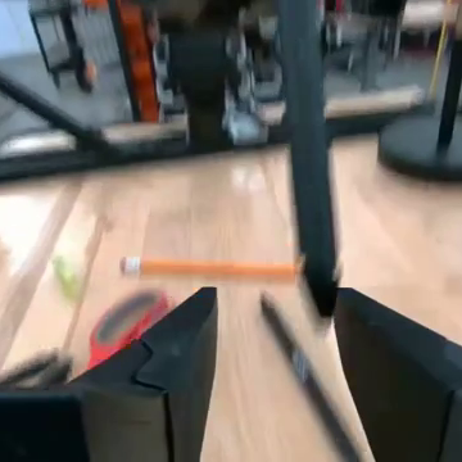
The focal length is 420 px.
Determine whether the pencil at (x=282, y=271) is within 50 centimeters of the end-effector fingertips.
Answer:
yes
